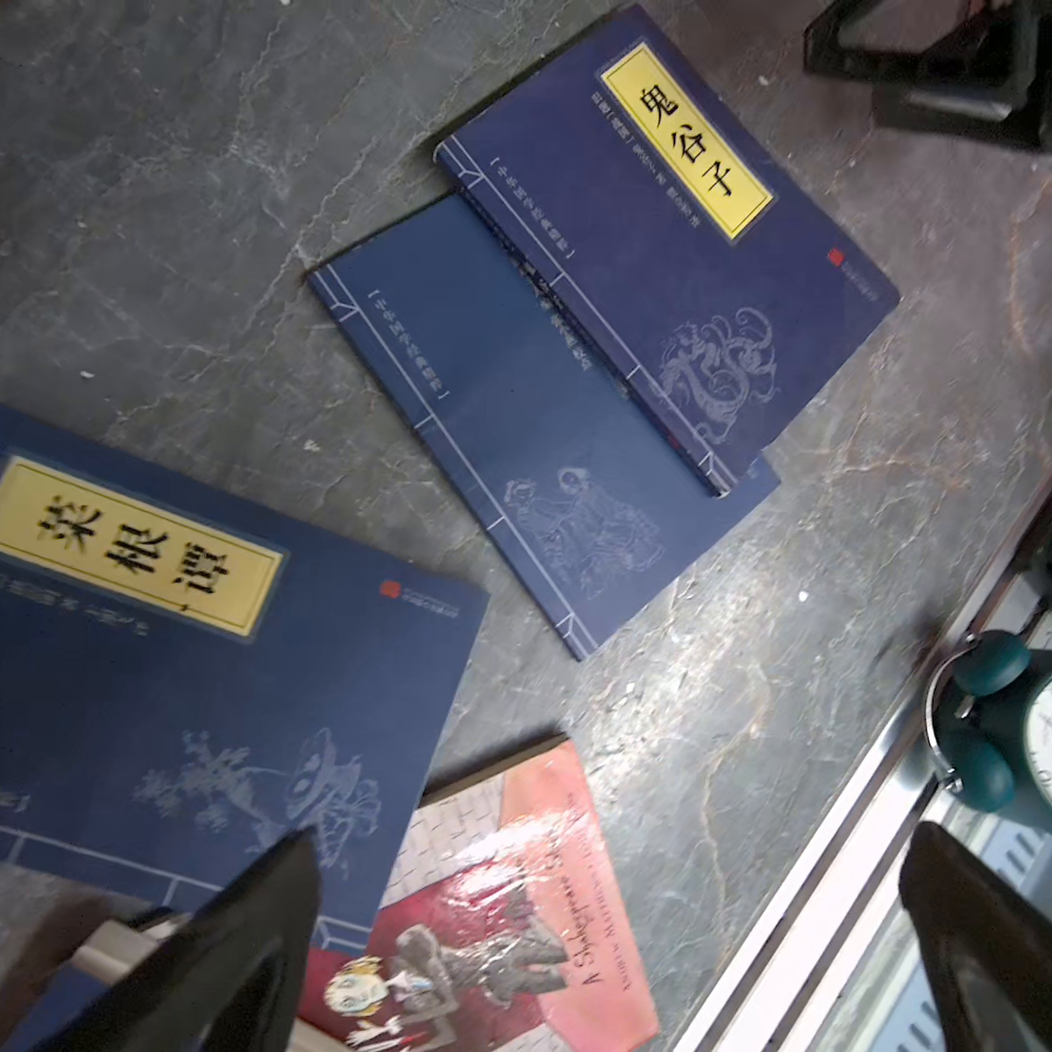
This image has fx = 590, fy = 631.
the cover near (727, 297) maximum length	0.188 meters
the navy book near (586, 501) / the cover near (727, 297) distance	0.116 meters
